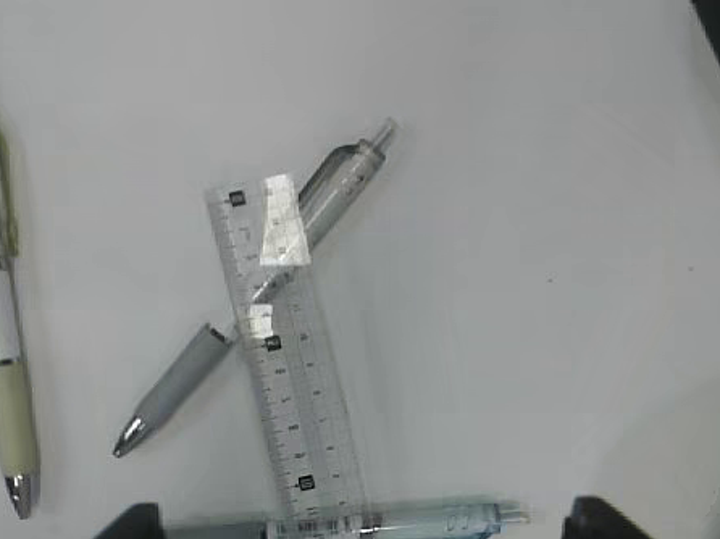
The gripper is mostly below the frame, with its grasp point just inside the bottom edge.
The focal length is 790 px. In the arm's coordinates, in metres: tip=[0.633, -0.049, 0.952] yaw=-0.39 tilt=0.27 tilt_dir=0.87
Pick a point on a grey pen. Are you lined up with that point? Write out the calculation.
Grey pen: at (349, 168)
Where the gripper would land: (313, 348)
Offset right in the image ≈ 0.014 m
Offset up in the image ≈ 0.062 m
Image right, in the arm's axes = (cos(yaw), sin(yaw)) = (cos(-0.39), sin(-0.39)) = (0.925, -0.380)
Image up, in the arm's axes = (-sin(yaw), cos(yaw)) = (0.380, 0.925)
Move = offset right * image right + offset up * image up = 0.014 * (0.925, -0.380) + 0.062 * (0.380, 0.925) = (0.037, 0.052) m
Goal = tip + move = (0.633, -0.049) + (0.037, 0.052) = (0.670, 0.003) m
Length of the move = sqrt(0.037^2 + 0.052^2) = 0.064 m
Lined up (within 0.02 m)? 0.064 >= 0.02, so no
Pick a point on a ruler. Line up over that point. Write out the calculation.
Ruler: at (255, 217)
Where the gripper would land: (313, 348)
Offset right in the image ≈ -0.019 m
Offset up in the image ≈ 0.045 m
Image right, in the arm's axes = (cos(yaw), sin(yaw)) = (cos(-0.39), sin(-0.39)) = (0.925, -0.380)
Image up, in the arm's axes = (-sin(yaw), cos(yaw)) = (0.380, 0.925)
Move = offset right * image right + offset up * image up = -0.019 * (0.925, -0.380) + 0.045 * (0.380, 0.925) = (0.000, 0.049) m
Goal = tip + move = (0.633, -0.049) + (0.000, 0.049) = (0.633, 0.000) m
Length of the move = sqrt(0.000^2 + 0.049^2) = 0.049 m
Lined up to begin with (within 0.02 m)? 0.049 >= 0.02, so no
